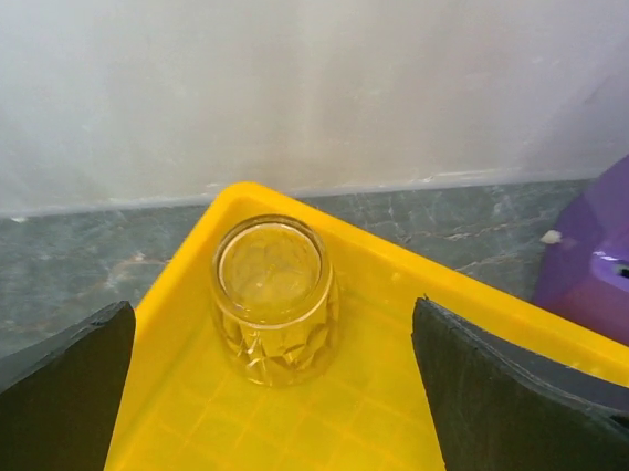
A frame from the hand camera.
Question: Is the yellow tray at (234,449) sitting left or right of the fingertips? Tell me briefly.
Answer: Left, I think.

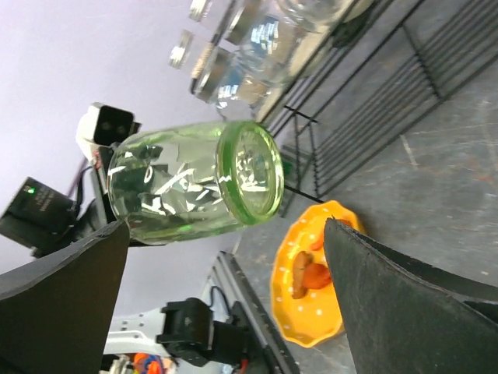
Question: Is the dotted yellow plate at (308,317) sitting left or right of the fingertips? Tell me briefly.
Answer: Right, I think.

